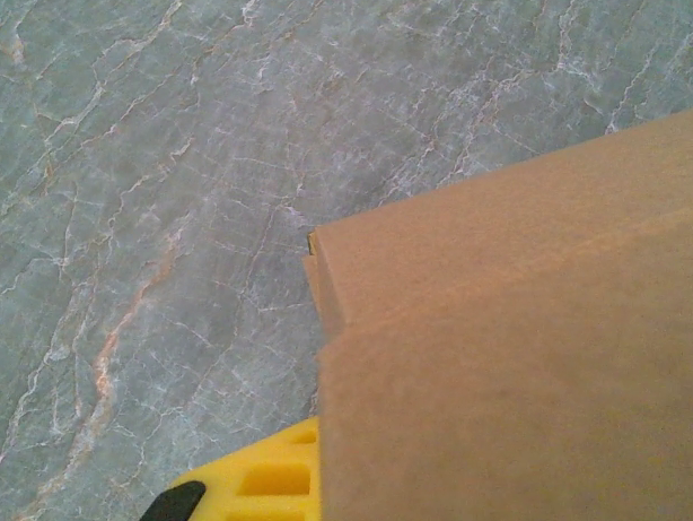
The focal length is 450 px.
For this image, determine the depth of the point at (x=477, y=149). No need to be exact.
~24 cm
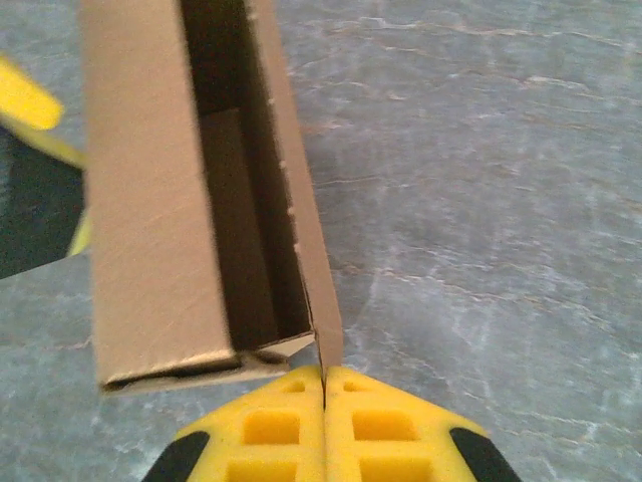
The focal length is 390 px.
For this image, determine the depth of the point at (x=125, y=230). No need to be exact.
~12 cm
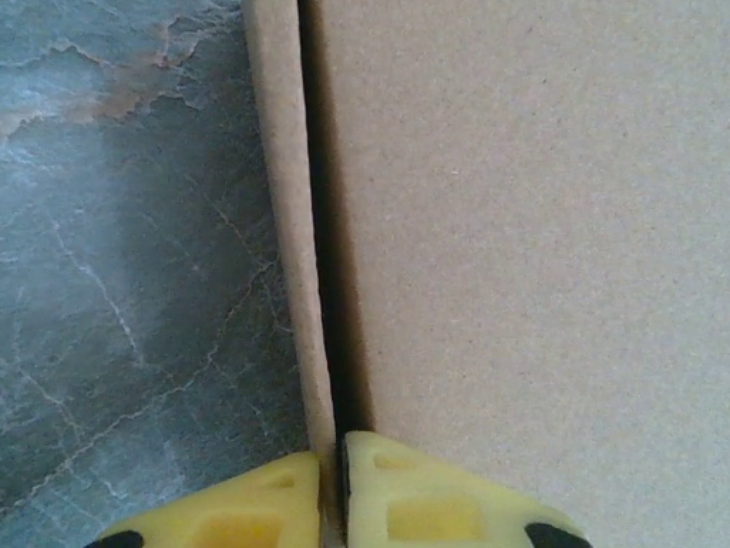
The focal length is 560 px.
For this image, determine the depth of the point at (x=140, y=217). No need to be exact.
~10 cm
